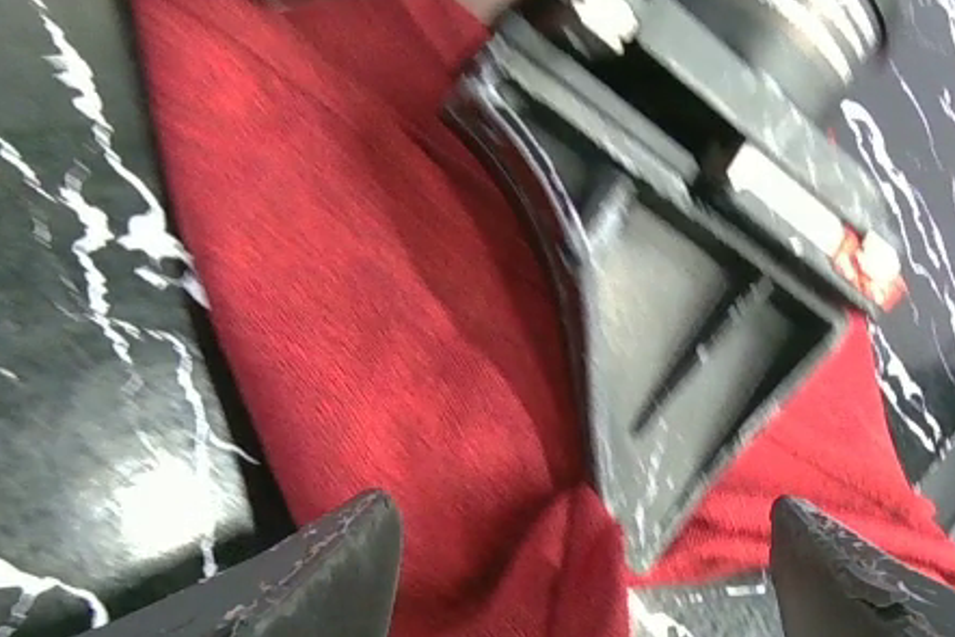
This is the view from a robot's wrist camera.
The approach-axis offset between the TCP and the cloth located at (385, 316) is 64 mm.
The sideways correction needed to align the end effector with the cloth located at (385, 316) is 49 mm to the left.
